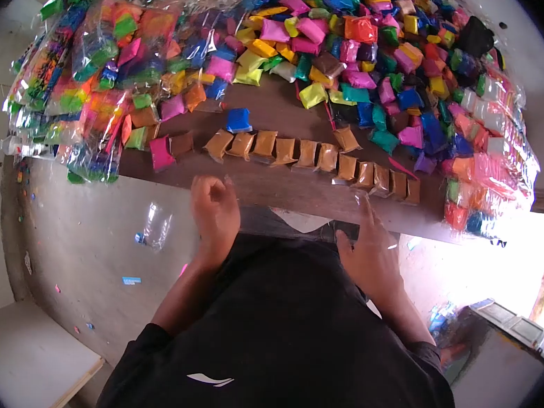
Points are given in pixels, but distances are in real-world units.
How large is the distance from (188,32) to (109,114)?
0.885ft

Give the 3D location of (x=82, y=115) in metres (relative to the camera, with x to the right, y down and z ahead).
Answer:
(-0.428, -0.204, 0.312)

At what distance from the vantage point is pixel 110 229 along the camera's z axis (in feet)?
3.516

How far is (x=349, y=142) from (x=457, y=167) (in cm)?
30.2

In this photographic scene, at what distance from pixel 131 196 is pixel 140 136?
0.857m

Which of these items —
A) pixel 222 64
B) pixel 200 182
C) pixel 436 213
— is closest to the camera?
pixel 200 182

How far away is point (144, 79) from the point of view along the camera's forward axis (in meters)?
0.309

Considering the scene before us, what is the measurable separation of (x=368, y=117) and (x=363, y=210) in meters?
0.220

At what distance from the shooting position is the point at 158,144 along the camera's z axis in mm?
414

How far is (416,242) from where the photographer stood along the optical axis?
3.750 ft

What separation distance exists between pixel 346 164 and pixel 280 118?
0.166 m

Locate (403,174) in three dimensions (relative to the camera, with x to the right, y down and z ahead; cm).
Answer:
(30.2, -6.6, 42.0)

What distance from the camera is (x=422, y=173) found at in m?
0.429

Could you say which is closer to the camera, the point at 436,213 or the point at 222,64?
the point at 222,64

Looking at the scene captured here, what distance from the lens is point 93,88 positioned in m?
0.294

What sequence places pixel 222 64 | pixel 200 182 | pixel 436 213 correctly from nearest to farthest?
pixel 200 182
pixel 222 64
pixel 436 213

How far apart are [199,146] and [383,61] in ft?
1.553

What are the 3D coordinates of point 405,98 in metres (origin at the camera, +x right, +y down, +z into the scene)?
(0.306, -0.238, 0.373)

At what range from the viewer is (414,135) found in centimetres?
39.9

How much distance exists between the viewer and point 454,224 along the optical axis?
0.392m

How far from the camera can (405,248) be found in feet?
3.701

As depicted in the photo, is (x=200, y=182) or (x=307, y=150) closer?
(x=200, y=182)
